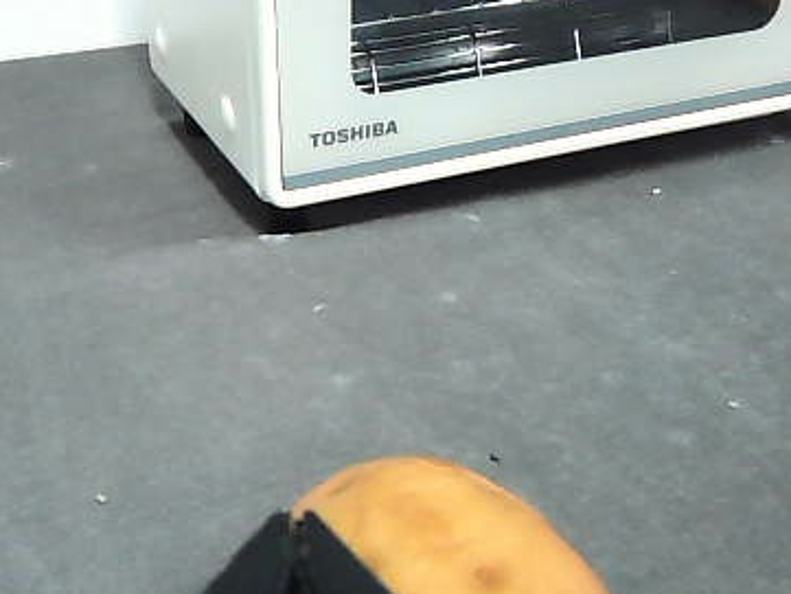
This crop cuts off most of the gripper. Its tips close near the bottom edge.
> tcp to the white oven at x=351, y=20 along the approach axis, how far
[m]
0.326m along the approach axis.
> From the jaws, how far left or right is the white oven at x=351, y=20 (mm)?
23mm right, approximately.
